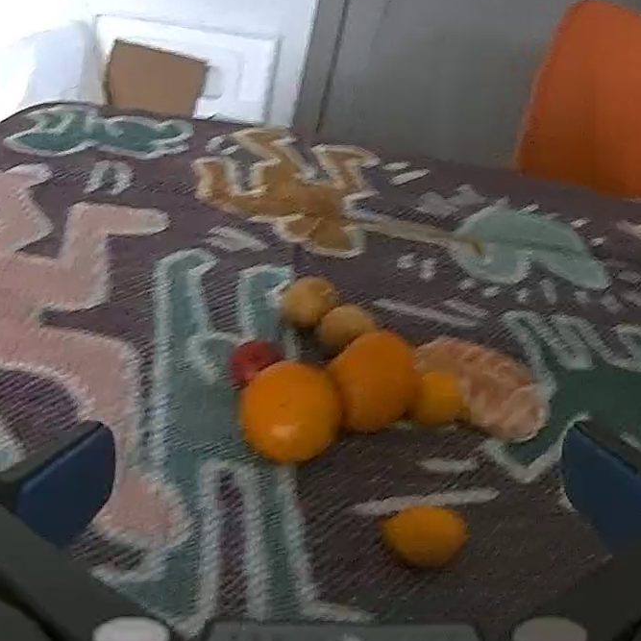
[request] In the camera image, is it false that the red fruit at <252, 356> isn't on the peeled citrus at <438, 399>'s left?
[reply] yes
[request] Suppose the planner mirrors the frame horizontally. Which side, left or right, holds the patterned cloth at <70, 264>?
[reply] right
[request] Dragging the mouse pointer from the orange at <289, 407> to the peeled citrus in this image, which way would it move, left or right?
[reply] right
